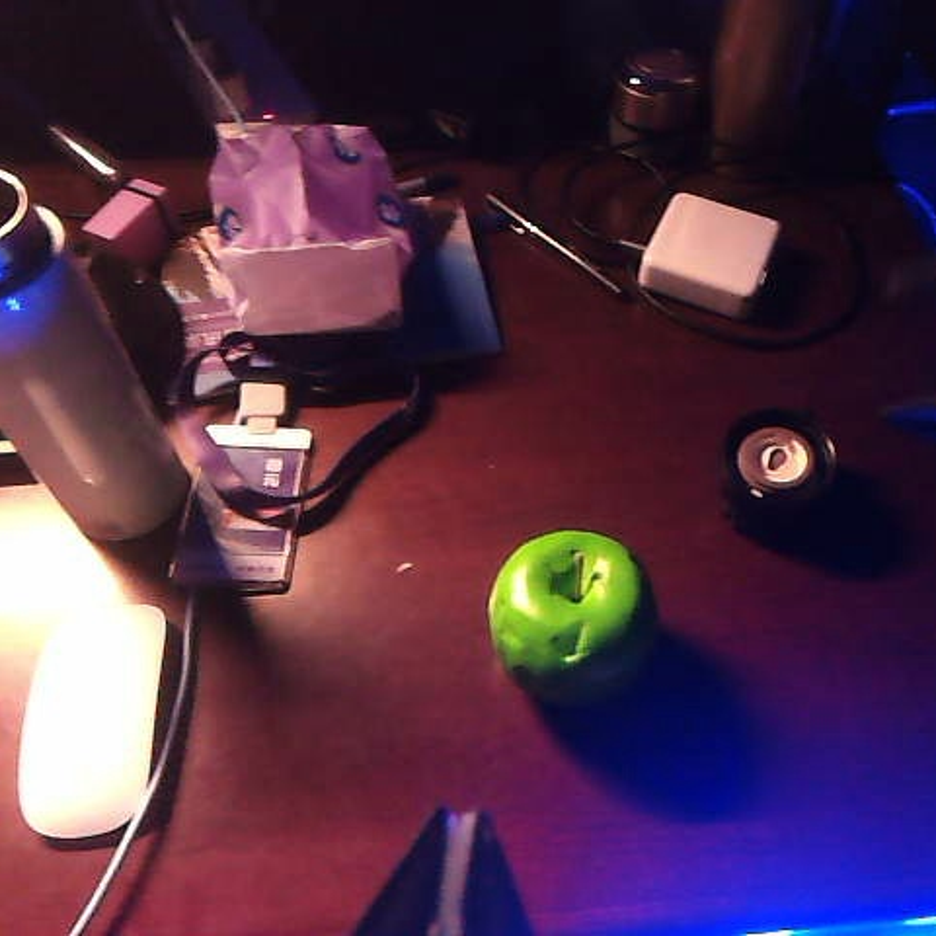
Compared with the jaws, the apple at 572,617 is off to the right.
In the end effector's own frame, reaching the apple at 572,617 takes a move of 0.019 m right, 0.170 m down and 0.250 m forward.
